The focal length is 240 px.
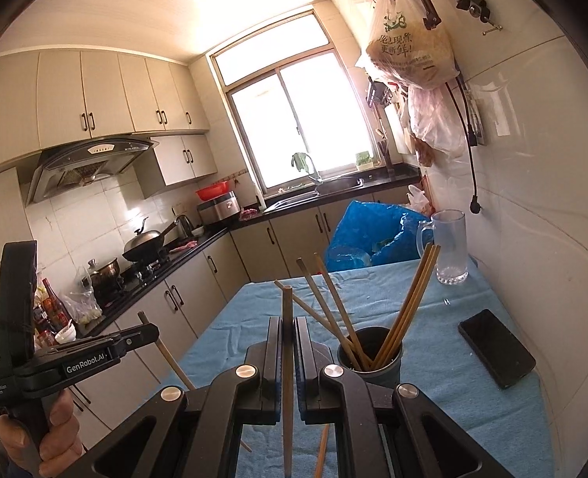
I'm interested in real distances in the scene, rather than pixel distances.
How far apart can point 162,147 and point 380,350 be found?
1951mm

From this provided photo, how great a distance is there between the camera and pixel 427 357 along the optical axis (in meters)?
0.306

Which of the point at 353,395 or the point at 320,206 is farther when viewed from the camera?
the point at 320,206

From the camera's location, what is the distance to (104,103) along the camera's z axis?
1009 mm

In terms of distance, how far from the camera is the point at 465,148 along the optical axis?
521 millimetres

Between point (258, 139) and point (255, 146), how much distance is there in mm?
76

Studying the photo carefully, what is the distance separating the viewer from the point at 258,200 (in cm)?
200.8

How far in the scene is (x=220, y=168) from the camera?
2.246 m

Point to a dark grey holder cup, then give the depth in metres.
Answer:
(370,354), 0.289 metres

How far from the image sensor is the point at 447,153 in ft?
1.861

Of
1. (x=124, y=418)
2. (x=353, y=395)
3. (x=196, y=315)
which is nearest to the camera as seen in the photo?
(x=353, y=395)

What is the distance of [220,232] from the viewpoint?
1.719m

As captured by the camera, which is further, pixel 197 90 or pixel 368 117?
pixel 197 90

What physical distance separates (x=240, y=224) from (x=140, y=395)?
53.16 inches

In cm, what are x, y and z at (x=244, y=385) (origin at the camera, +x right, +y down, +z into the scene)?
(-1.5, 4.6, 6.4)

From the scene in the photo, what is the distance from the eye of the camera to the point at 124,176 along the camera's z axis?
1524 millimetres

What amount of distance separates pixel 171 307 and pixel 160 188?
97.1 centimetres

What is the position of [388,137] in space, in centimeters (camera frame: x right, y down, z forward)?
(73.6, -80.1, 166.6)

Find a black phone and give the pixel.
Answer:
(498, 354)
